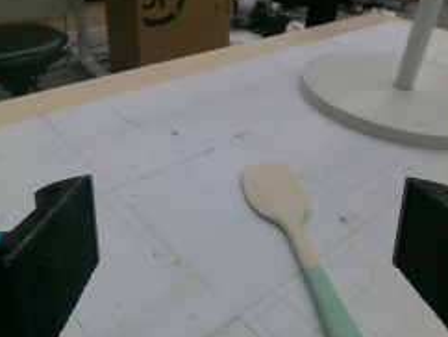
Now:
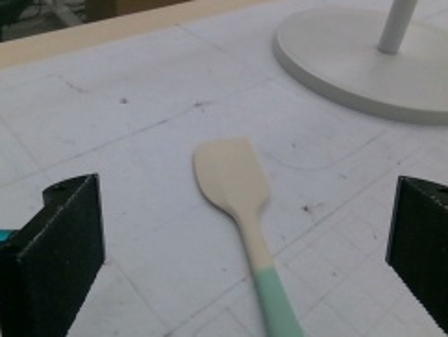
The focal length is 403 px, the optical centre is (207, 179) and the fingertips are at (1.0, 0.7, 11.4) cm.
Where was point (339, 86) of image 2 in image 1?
[363, 117]
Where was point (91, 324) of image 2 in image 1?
[170, 310]
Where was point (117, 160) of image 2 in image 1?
[176, 181]
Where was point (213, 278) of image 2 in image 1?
[269, 274]
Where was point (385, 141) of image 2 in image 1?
[408, 164]
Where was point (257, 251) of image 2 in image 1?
[304, 253]
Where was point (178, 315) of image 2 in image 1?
[243, 303]
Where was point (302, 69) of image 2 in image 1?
[329, 104]
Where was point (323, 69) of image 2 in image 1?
[347, 103]
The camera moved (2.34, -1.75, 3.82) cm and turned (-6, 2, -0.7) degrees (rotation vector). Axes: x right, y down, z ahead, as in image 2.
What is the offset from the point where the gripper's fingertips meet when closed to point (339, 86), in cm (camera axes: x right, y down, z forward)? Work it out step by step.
In image 1: (363, 117)
Lens distortion: small
With the camera's turn undone = (363, 117) rotated by (6, -2, 0.7) degrees = (351, 76)
Parallax in x = 351 − 339 = 12 px
Pixels from centre = 351 − 207 = 144 px
Depth = (focal length × move right − pixels from centre × move ahead) ÷ parallax = (403 × 2.34 − 144 × 3.82) ÷ 12 = (943.02 − 550.08) ÷ 12 = 392.94 ÷ 12 = 32.7 cm
Right of the camera = (x − centre x) × depth ÷ focal length = (339 − 207) × 32.7 ÷ 403 = 10.7 cm
Down from the camera = (y − centre y) × depth ÷ focal length = (86 − 179) × 32.7 ÷ 403 = -7.5 cm
From the fingertips = (right, down, depth) − fingertips = (10.7, -7.5, 32.7) − (1.0, 0.7, 11.4) = (9.7, -8.2, 21.3) cm
Between the fingers? no
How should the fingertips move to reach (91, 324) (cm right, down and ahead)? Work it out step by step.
In image 1: (170, 310)
Lens distortion: small
With the camera's turn undone = (170, 310) rotated by (6, -2, 0.7) degrees = (156, 265)
Parallax in x = 156 − 91 = 65 px
Pixels from centre = 156 − 207 = -51 px
Depth = (focal length × move right − pixels from centre × move ahead) ÷ parallax = (403 × 2.34 − (-51) × 3.82) ÷ 65 = (943.02 − (-194.82)) ÷ 65 = 1137.84 ÷ 65 = 17.5 cm
Right of the camera = (x − centre x) × depth ÷ focal length = (91 − 207) × 17.5 ÷ 403 = -5.0 cm
Down from the camera = (y − centre y) × depth ÷ focal length = (324 − 179) × 17.5 ÷ 403 = 6.3 cm
From the fingertips = (right, down, depth) − fingertips = (-5.0, 6.3, 17.5) − (1.0, 0.7, 11.4) = (-6.0, 5.6, 6.1) cm
Between the fingers? no
